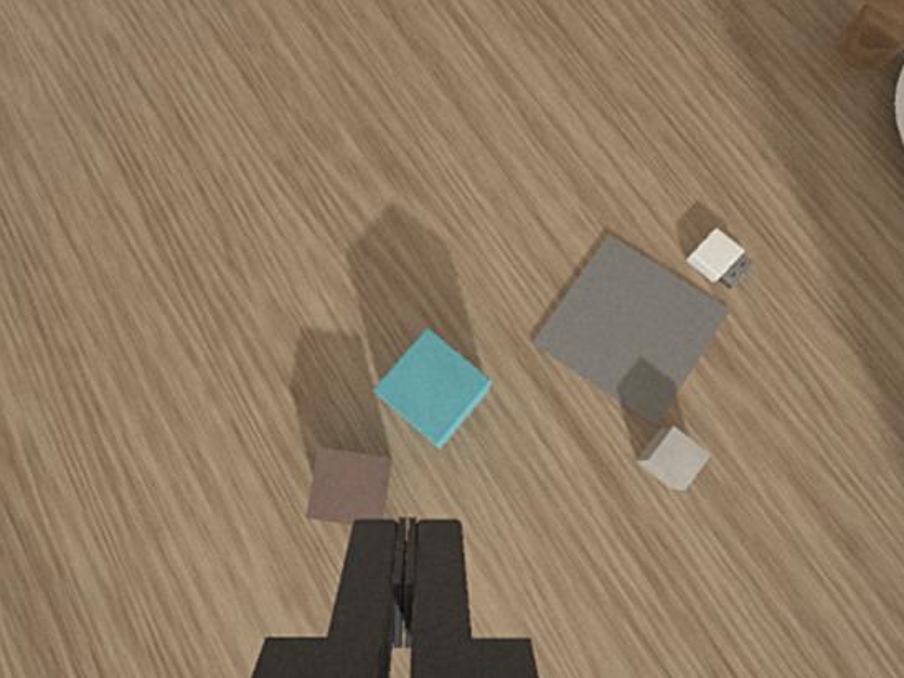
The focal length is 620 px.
How much do the fingers need to go left or right to get in line with the plug in centimetres? -> Right: 18.1 cm
How much do the fingers need to go left or right to get in line with the tile at pixel <632, 329> in centimetres? -> Right: 12.8 cm
How much do the fingers need to go left or right to get in line with the cube at pixel <673, 457> in centimetres? -> Right: 13.8 cm
How much do the fingers need to go left or right to get in line with the cube at pixel <433, 386> in centimetres? -> Right: 0.7 cm
